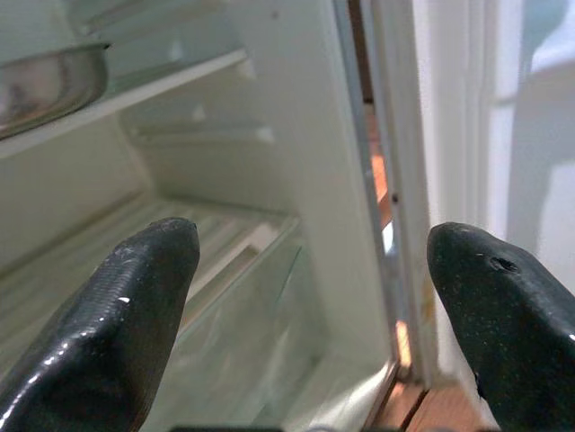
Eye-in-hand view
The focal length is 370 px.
> If I'm looking through this camera, how far away is the spot at (151, 184)? Reply in plain English.
As far as I can tell, the spot at (151, 184) is 21.0 inches from the camera.
> I want to know how far the spot at (499, 14) is from the camera. Reply in plain English.
The spot at (499, 14) is at a depth of 7.6 inches.
> Which has the larger depth value, the spot at (187, 352) or the spot at (340, 322)? Reply in plain English.
Of the spot at (187, 352) and the spot at (340, 322), the camera is farther from the spot at (340, 322).
> Checking: how far is the spot at (511, 222) from my camera right now? Reply in plain English.
The camera depth at the spot at (511, 222) is 12.6 inches.
